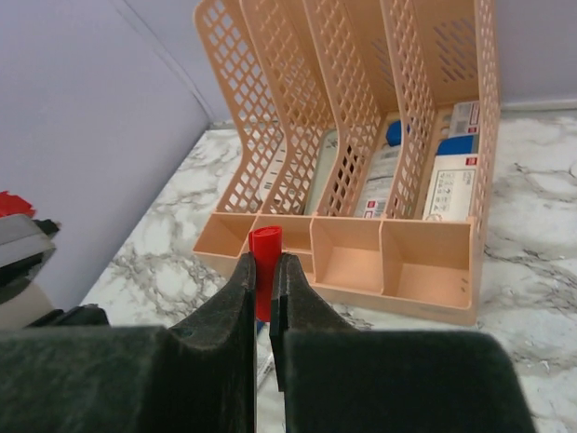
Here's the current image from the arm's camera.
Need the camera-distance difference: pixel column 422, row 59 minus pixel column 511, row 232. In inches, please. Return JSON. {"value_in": 2.9}
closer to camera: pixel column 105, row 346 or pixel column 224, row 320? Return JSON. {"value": "pixel column 105, row 346"}
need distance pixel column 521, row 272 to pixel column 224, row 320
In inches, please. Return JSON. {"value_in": 14.7}
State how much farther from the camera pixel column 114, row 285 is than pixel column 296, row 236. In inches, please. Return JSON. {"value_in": 7.9}
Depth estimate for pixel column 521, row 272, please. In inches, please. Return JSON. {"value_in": 14.2}
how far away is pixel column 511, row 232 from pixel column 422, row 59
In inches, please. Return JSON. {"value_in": 9.4}
